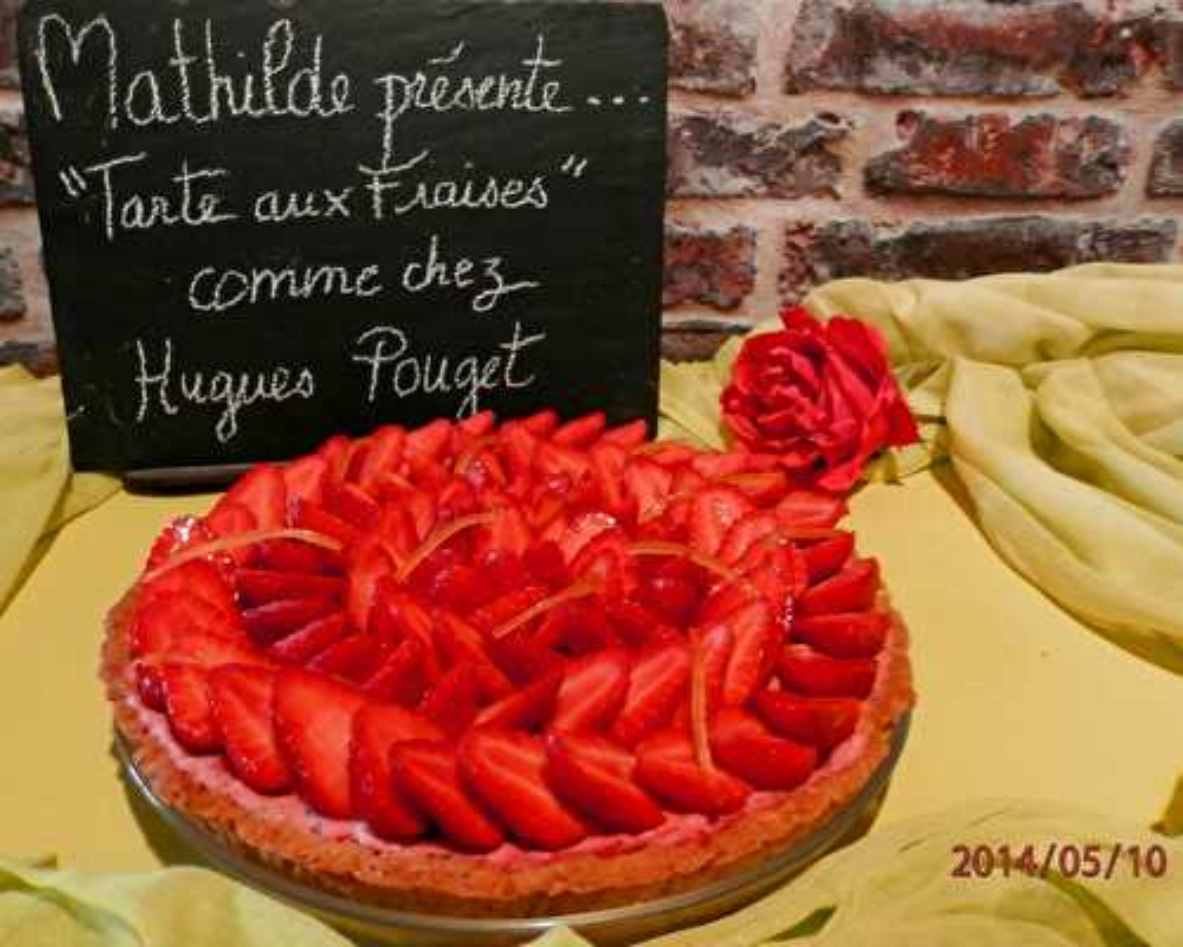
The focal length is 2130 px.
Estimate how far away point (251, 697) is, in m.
0.667
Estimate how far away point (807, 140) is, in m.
1.037
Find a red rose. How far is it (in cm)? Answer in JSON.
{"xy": [817, 398], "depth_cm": 90.7}
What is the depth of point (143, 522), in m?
0.894
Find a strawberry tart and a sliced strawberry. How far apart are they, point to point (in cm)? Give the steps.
Strawberry tart: pixel (507, 668), depth ≈ 68.9 cm
Sliced strawberry: pixel (315, 737), depth ≈ 64.9 cm
Offset across the image ≈ 5.9 cm
Depth offset = 68.9 − 64.9 = 4.0 cm
Straight-line distance = √(offset across the image² + depth offset²) = √(5.9² + 4.0²) = 7.1 cm
